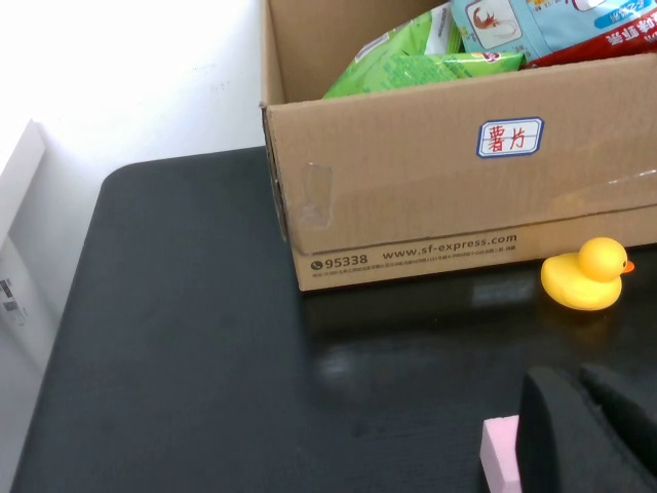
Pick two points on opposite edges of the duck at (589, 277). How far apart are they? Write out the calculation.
Physical span ≈ 4.1 cm
Edge pixels: (578, 251), (602, 308)
Span in pixels = √((602 - 578)² + (308 - 251)²) = 62 px
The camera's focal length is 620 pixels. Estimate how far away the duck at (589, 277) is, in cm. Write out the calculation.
Distance = focal length · physical span / span in pixels = 620 · 4.1 / 62 = 41.0 cm
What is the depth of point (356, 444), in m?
0.350
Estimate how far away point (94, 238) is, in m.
0.525
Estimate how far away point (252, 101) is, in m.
0.618
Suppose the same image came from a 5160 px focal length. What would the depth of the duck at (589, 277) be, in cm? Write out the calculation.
Distance = focal length · physical span / span in pixels = 5160 · 4.1 / 62 = 341.2 cm
